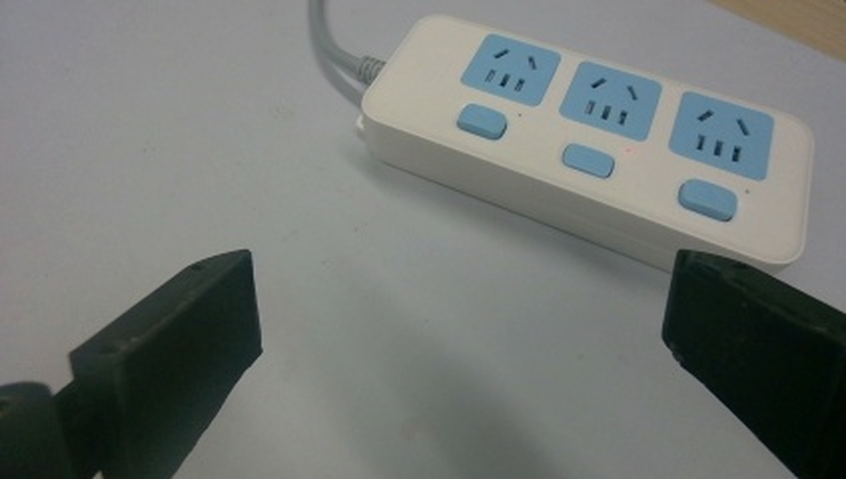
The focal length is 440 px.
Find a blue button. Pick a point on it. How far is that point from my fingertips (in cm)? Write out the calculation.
Where the fingertips would meet: pixel (456, 264), depth ~ 11.2 cm
Blue button: pixel (707, 198), depth ~ 14.7 cm
Ahead = object depth - fingertip depth = 14.7 - 11.2 = 3.5 cm
Right of the fingertips ~ 8.9 cm
Down from the fingertips ~ -2.0 cm
Distance = sqrt(ahead**2 + right**2 + down**2) = sqrt(3.5**2 + 8.9**2 + (-2.0)**2) = 9.8 cm
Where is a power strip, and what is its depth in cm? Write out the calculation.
Pixel: (659, 166)
Edge pixels: (371, 87), (804, 214)
Span in the image = sqrt((804 - 371)**2 + (214 - 87)**2) = 451 px
Real span ~ 16.4 cm
Depth = focal length * real span / span in the image = 440 * 16.4 / 451 = 16.0 cm
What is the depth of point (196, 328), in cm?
7.2
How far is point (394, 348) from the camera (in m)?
0.157
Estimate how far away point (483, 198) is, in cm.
18.2
